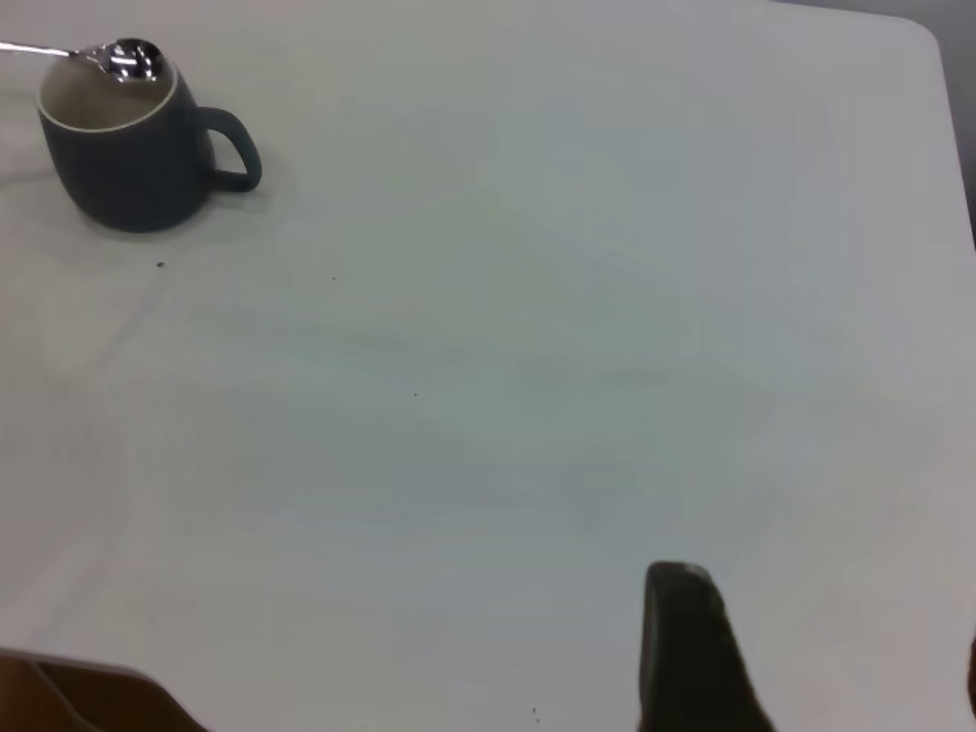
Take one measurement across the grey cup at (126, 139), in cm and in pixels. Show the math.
Real size ≈ 9.0 cm
Edge pixels: (57, 170), (198, 107)
Apparent size = √((198 − 57)² + (170 − 107)²) = 154 px
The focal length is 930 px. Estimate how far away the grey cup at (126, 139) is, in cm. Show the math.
Depth = focal length × real size / apparent size = 930 × 9.0 / 154 = 54.4 cm
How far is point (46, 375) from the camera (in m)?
0.536
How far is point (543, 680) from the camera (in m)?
0.448
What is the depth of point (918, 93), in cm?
67.1
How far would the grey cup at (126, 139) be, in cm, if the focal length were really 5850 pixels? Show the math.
Depth = focal length × real size / apparent size = 5850 × 9.0 / 154 = 341.9 cm
